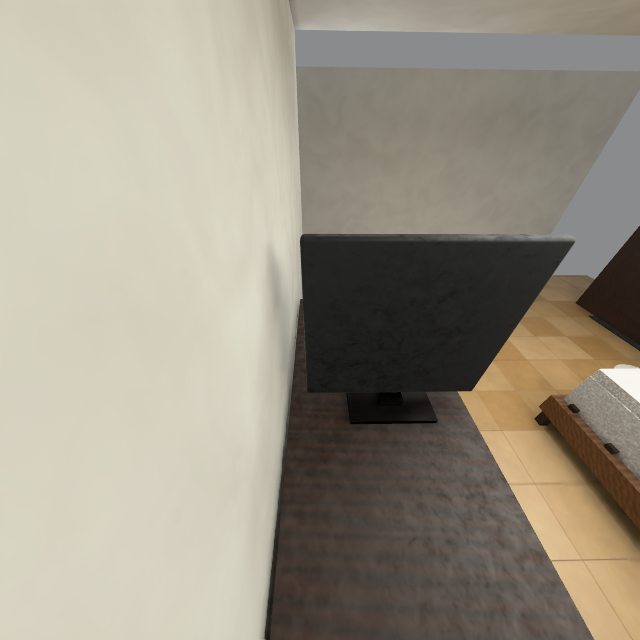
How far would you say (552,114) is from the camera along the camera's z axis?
341.0 centimetres

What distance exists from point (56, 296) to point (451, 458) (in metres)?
1.356

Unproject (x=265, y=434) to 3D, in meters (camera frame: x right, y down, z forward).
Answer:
(-0.171, 0.359, 0.734)

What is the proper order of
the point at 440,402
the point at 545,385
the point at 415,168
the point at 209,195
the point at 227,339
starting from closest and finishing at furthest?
the point at 209,195, the point at 227,339, the point at 440,402, the point at 545,385, the point at 415,168

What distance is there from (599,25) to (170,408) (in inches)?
138.67

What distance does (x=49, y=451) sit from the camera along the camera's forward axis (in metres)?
0.140

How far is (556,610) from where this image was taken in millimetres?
726

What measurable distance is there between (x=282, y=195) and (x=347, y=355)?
0.827m

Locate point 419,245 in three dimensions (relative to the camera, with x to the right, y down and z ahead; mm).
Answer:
(314, -235, 739)

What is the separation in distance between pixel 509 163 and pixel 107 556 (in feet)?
18.146

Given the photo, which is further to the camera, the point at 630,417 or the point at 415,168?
the point at 415,168

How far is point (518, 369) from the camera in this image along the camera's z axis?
258.3 centimetres

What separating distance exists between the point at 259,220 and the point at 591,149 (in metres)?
5.870

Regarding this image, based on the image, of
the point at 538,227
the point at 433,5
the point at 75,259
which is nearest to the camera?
the point at 75,259

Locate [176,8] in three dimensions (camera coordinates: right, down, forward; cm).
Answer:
(-16.6, -36.0, 27.1)

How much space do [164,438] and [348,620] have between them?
0.944 meters

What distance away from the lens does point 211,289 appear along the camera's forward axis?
35.8cm

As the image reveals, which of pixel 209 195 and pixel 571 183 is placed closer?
pixel 209 195

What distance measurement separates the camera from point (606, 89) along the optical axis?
10.676 ft

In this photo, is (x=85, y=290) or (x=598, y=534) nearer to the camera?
(x=85, y=290)

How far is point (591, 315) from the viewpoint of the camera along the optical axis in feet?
11.050

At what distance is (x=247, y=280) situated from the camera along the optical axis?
54.8 cm

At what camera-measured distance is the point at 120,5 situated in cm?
19.3
